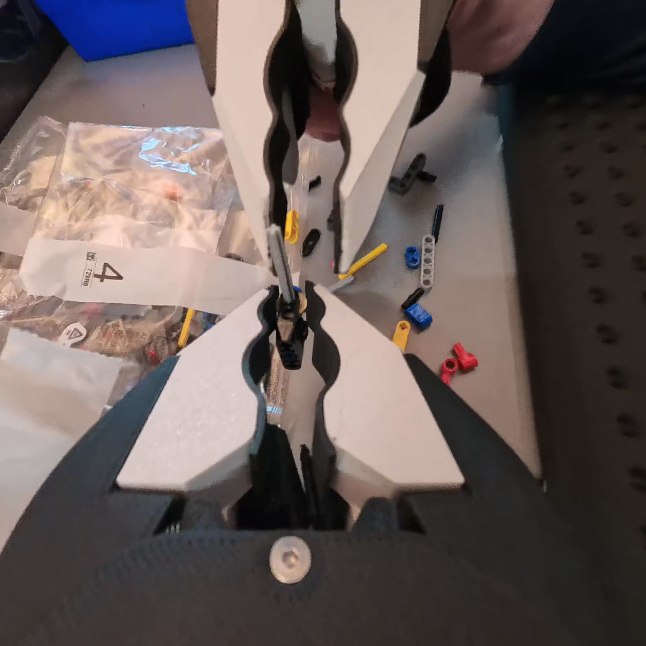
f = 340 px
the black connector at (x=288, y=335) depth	0.126 meters.
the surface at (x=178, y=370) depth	0.086 meters.
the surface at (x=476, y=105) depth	0.288 meters.
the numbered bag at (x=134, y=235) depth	0.234 meters.
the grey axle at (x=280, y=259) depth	0.114 meters.
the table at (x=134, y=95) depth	0.355 meters.
